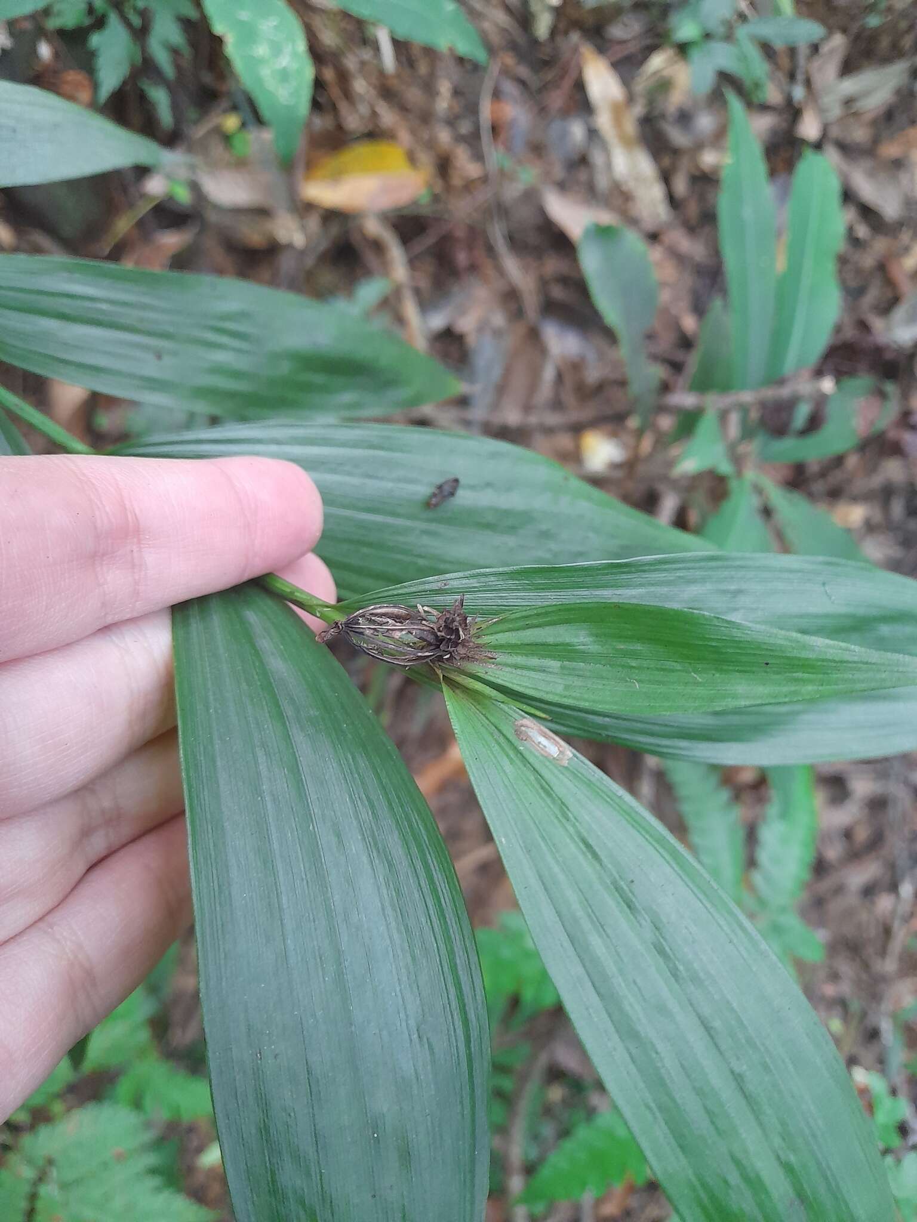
**Find the depth of the narrow lance-shaped leaf at (450, 530). Report lengths in m.**
roughly 0.162 m

**What's the z-distance of the dried seed pod from the camera, in m?**
roughly 0.135 m

**At what distance from the camera does the plant stem at (299, 598) appear, in m?**
roughly 0.153 m

**If I'm looking through this camera, how far away is the fern frond at (710, 821), in m?**
roughly 0.260 m

**Need the closer of pixel (895, 709) and pixel (561, 959) to the camera.**
pixel (561, 959)

**Out of pixel (511, 780) and pixel (67, 901), which one is the farther away?**
pixel (67, 901)

**How far is the narrow lance-shaped leaf at (450, 530) from the dried seed pod at (410, 634), in m?**
roughly 0.034 m

